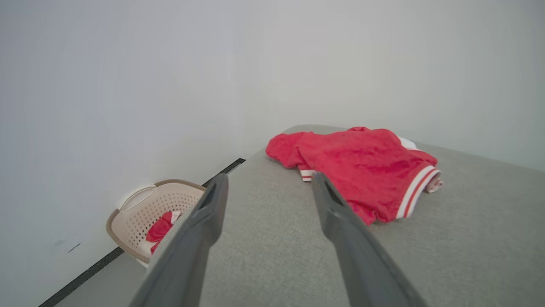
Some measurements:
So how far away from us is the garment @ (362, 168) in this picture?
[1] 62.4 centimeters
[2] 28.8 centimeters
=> 2
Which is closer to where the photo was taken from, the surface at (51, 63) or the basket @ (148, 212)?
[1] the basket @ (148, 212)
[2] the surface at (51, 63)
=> 2
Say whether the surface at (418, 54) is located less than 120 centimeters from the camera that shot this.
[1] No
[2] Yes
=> 2
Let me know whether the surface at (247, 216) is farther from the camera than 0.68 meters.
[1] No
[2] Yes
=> 1
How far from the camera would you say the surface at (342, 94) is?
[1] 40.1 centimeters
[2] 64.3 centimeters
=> 2
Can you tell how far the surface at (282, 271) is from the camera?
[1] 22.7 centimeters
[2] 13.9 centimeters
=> 1
